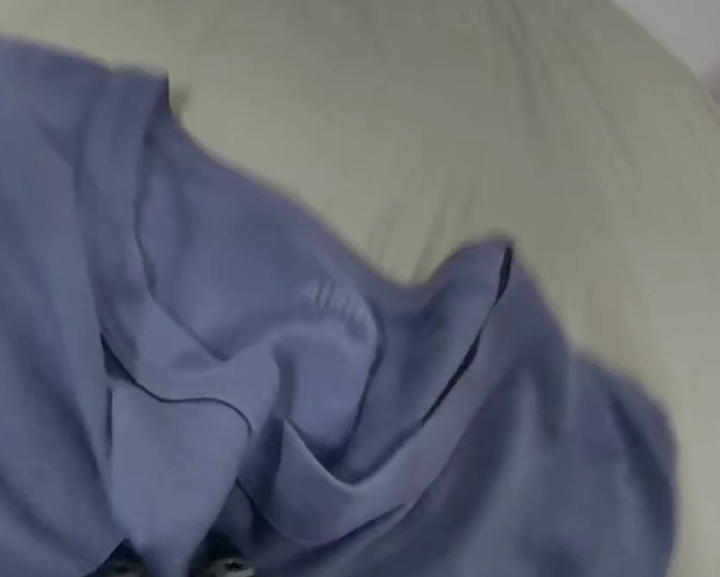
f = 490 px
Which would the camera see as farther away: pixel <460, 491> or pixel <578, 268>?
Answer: Checking pixel <460, 491> against pixel <578, 268>, the farther from the camera turns out to be pixel <578, 268>.
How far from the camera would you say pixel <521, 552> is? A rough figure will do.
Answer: From where the picture was taken, pixel <521, 552> is about 16 cm away.
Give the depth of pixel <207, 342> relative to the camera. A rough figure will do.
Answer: In this image, the depth of pixel <207, 342> is roughly 13 cm.
